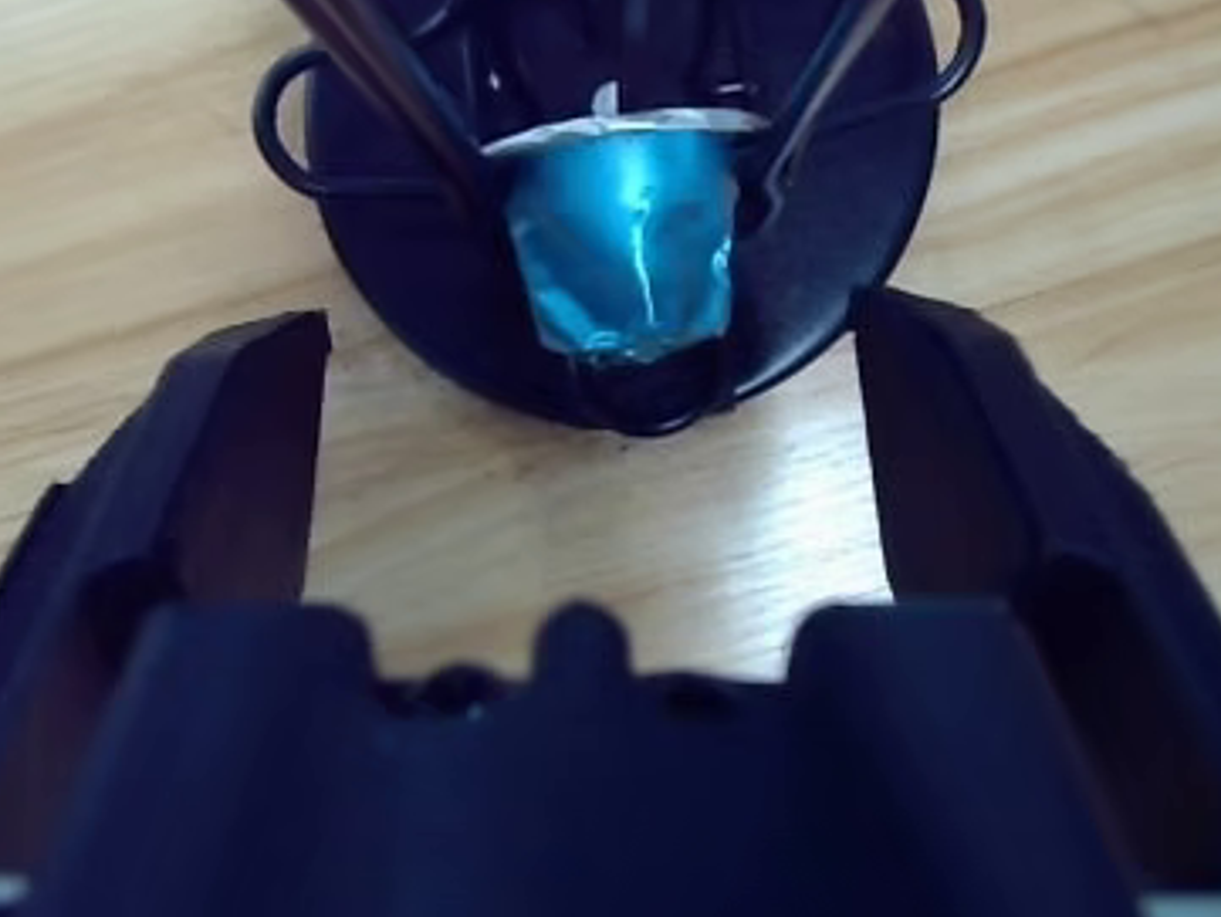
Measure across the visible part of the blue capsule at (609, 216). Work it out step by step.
Real size ~ 3.0 cm
Edge pixels: (588, 363), (625, 112)
Size in the image = sqrt((625 - 588)**2 + (363 - 112)**2) = 254 px
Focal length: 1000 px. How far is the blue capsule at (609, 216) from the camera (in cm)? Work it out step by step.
Distance = focal length * real size / size in the image = 1000 * 3.0 / 254 = 11.8 cm
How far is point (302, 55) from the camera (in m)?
0.16
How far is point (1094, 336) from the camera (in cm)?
17.7
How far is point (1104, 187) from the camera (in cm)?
17.8
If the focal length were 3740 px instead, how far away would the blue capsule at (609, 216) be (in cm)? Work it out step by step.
Distance = focal length * real size / size in the image = 3740 * 3.0 / 254 = 44.2 cm
